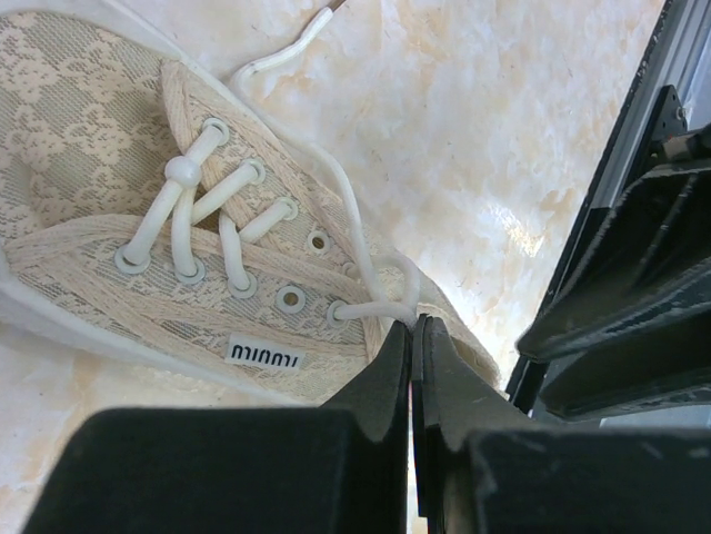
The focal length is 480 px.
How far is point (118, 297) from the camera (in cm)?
13.7
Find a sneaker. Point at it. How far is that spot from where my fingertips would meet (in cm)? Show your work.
Where the fingertips would meet: at (420, 329), depth ≈ 14.9 cm
Sneaker: at (146, 238), depth ≈ 13.5 cm
Forward = object depth - fingertip depth = 13.5 - 14.9 = -1.4 cm
Right of the fingertips ≈ -7.7 cm
Down from the fingertips ≈ -2.7 cm
Straight-line distance = sqrt(forward^2 + right^2 + down^2) = sqrt((-1.4)^2 + (-7.7)^2 + (-2.7)^2) = 8.3 cm
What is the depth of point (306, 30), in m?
0.22
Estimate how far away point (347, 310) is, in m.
0.16
